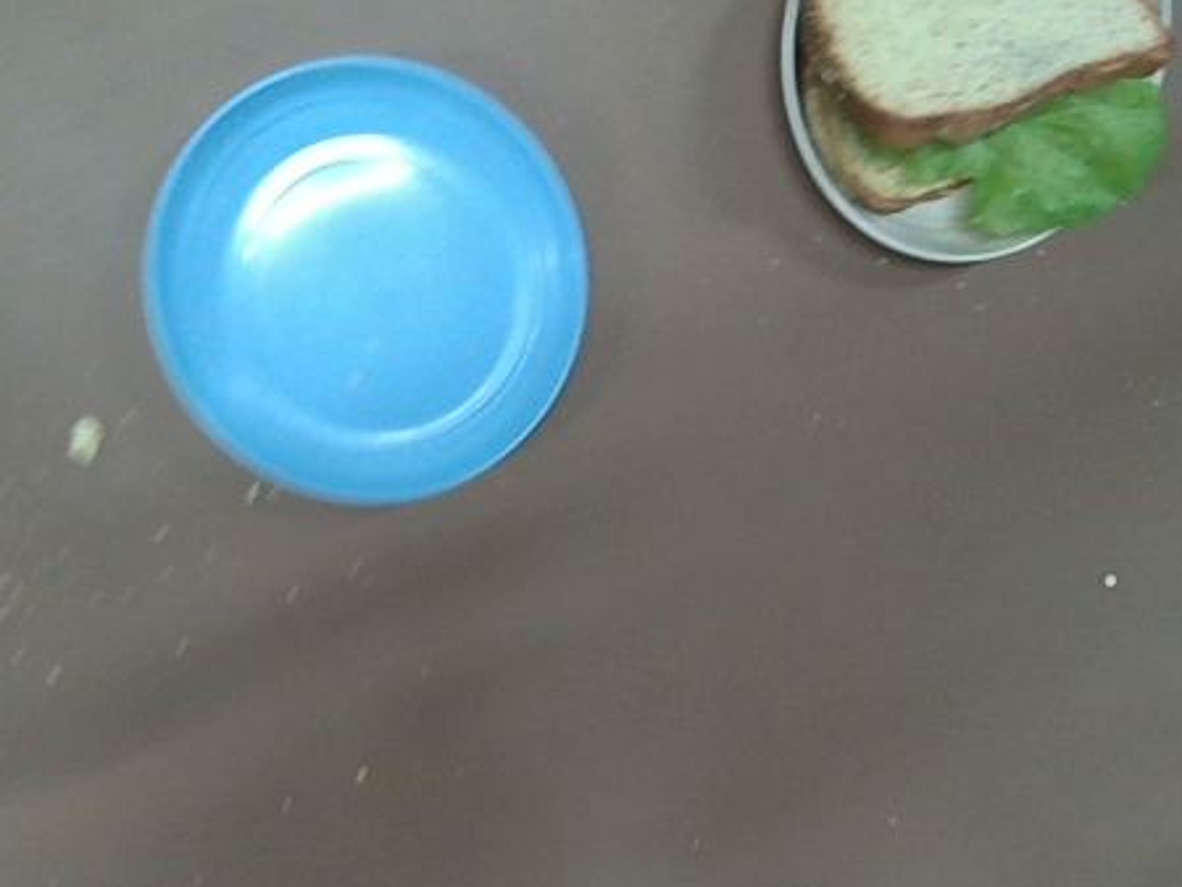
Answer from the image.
- Wider than 17 inches? I mean the blue plate.
- No
- Say the depth of the blue plate. Round it.
- ~19 inches
